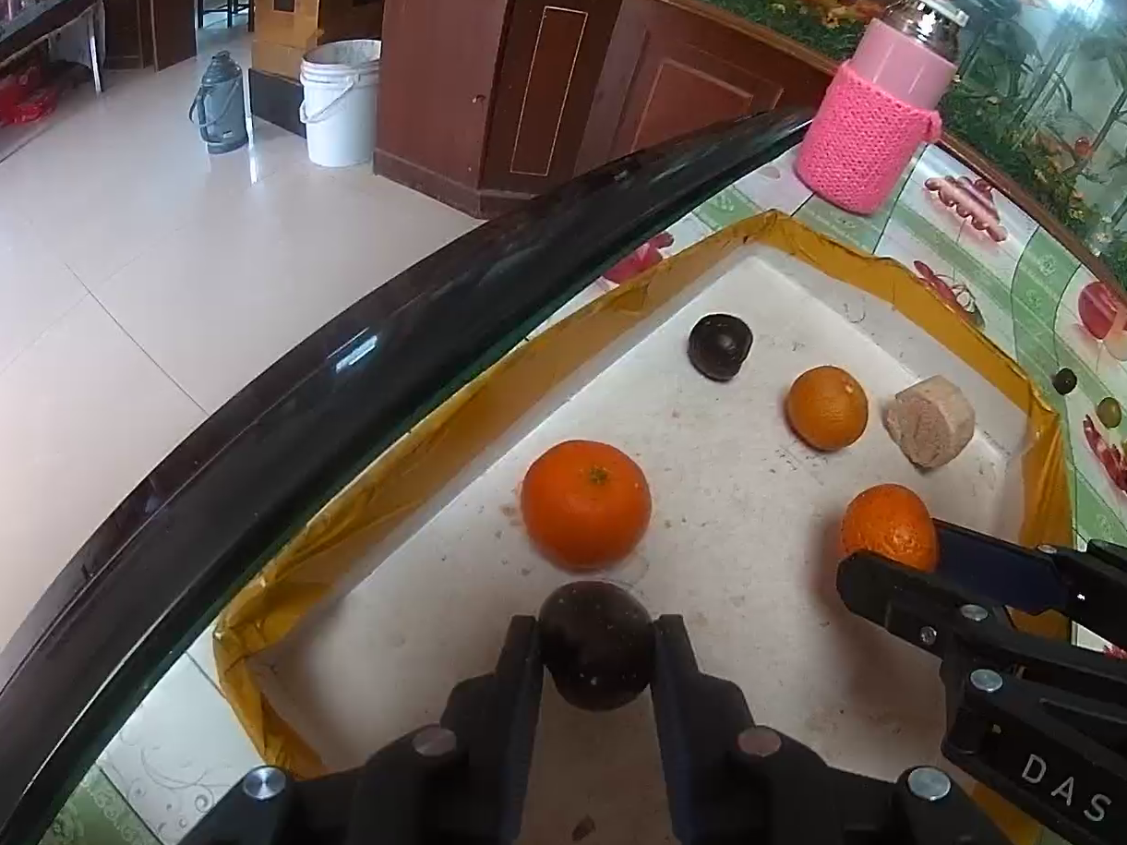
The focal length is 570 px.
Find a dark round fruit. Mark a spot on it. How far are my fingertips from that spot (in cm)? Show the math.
Where the fingertips would meet: pixel (591, 633), depth ≈ 13.1 cm
Dark round fruit: pixel (596, 643), depth ≈ 11.3 cm
Forward = object depth − fingertip depth = 11.3 − 13.1 = -1.8 cm
Right of the fingertips ≈ 0.1 cm
Down from the fingertips ≈ -0.3 cm
Straight-line distance = √(forward² + right² + down²) = √((-1.8)² + 0.1² + (-0.3)²) = 1.8 cm
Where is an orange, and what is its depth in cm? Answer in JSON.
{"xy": [889, 523], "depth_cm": 14.7}
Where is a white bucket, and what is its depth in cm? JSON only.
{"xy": [339, 98], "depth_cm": 122.6}
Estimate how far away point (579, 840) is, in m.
0.12
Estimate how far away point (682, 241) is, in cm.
25.7
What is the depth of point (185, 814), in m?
0.10
